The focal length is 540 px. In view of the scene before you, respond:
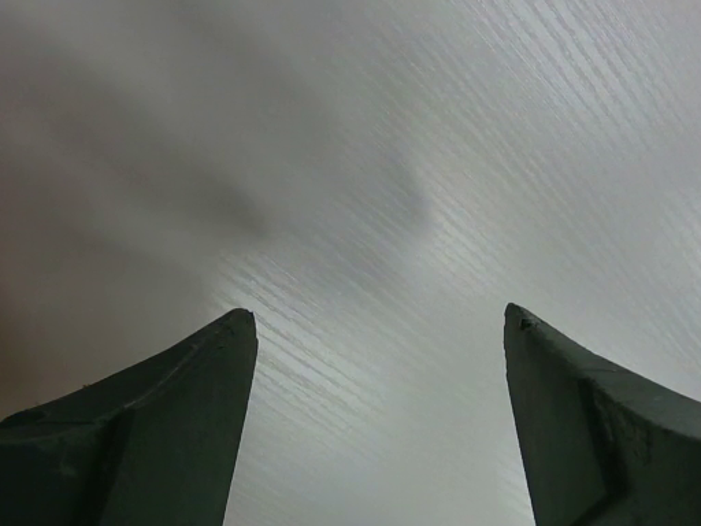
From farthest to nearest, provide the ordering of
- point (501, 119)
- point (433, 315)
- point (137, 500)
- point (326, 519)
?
point (326, 519)
point (433, 315)
point (501, 119)
point (137, 500)

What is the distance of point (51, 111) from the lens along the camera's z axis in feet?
0.511

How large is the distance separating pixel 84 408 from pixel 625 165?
17.9cm

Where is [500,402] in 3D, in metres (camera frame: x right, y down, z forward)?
(0.061, 0.057, 0.216)

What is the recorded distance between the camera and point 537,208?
0.185m

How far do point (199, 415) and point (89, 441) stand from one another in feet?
0.126

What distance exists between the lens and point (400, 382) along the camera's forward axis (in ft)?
0.679

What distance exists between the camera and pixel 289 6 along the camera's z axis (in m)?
0.152

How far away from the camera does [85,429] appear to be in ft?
0.226

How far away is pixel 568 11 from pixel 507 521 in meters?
0.214

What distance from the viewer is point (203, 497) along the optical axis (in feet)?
0.353

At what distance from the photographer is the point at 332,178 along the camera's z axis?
173 millimetres

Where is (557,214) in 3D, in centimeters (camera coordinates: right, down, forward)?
(7.4, -1.7, 18.7)

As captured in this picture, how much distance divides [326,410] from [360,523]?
0.063 meters

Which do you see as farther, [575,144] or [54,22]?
[575,144]

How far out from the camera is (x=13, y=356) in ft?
0.604

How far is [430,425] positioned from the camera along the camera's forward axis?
0.711ft

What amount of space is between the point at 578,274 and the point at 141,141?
15.8 cm

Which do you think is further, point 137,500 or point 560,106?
point 560,106

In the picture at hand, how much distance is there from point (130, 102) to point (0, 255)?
65 millimetres

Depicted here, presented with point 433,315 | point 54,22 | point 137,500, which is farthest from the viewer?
point 433,315

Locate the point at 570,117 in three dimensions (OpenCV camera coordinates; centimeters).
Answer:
(7.3, -4.9, 17.4)

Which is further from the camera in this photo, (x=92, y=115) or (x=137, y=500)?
(x=92, y=115)
